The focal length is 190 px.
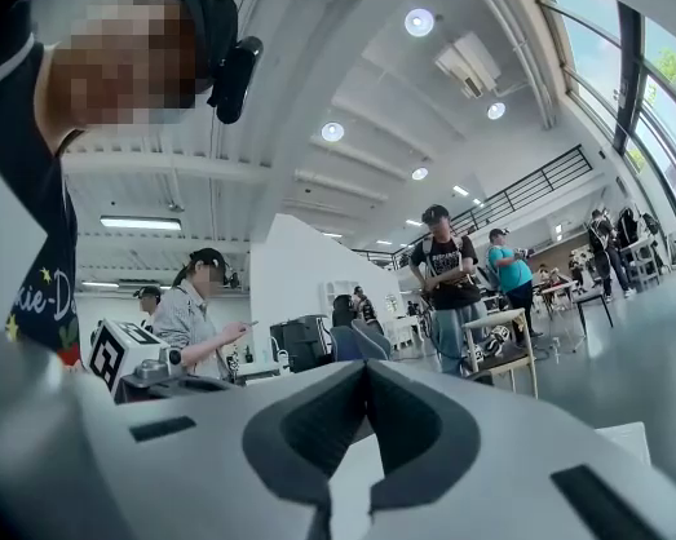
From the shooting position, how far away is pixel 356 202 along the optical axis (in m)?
7.770

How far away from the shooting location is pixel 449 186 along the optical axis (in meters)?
5.718

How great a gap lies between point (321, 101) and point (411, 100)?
4610mm

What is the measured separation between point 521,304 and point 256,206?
149.66 inches

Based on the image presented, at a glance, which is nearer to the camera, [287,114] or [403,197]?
[287,114]

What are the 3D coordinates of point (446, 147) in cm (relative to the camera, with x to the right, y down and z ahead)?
(359.8, -422.2, 538.0)

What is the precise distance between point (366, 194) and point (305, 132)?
6.254 metres

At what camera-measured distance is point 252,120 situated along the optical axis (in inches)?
57.13

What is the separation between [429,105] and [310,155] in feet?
12.276

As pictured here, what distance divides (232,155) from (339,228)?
22.124 ft

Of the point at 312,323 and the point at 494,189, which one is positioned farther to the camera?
the point at 494,189

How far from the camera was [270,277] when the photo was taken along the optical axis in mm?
3469

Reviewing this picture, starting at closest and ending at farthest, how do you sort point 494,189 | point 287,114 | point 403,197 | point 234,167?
1. point 287,114
2. point 234,167
3. point 494,189
4. point 403,197

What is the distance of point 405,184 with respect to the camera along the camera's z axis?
23.625 feet

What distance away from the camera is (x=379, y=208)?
8.225 m

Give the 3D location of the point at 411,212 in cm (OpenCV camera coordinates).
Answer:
(286.5, -228.6, 715.4)

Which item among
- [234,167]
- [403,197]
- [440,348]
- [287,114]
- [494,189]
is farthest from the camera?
[403,197]

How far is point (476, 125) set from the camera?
4.270 metres

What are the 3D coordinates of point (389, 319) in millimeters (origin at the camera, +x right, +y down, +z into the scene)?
(1334, 1315, 4910)

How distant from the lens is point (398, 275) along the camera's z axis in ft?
23.084

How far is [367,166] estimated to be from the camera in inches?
245.73

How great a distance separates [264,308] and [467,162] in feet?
22.742

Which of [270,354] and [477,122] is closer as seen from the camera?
[270,354]
